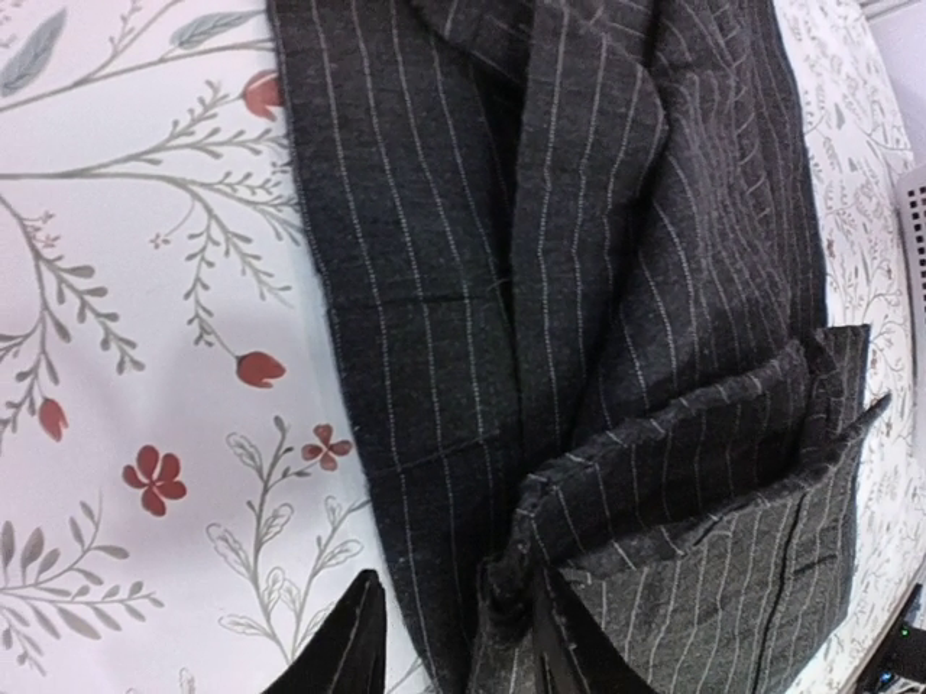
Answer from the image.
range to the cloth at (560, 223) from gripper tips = 9.4 centimetres
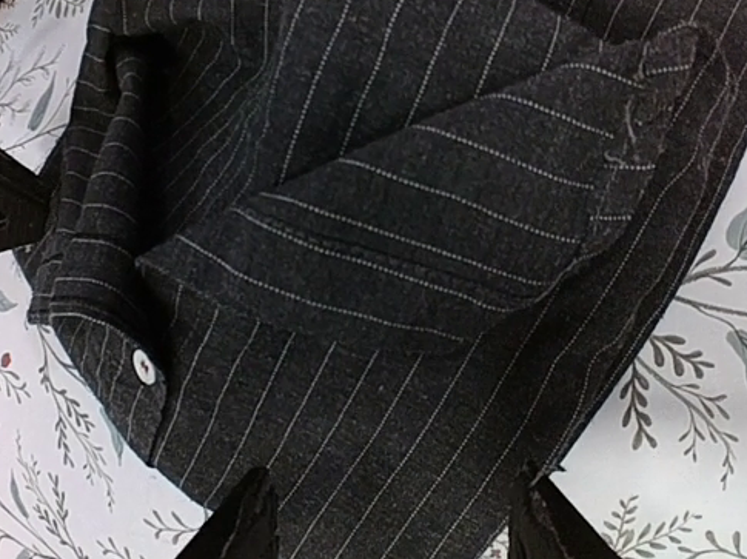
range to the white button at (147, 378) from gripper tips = 9.2 centimetres
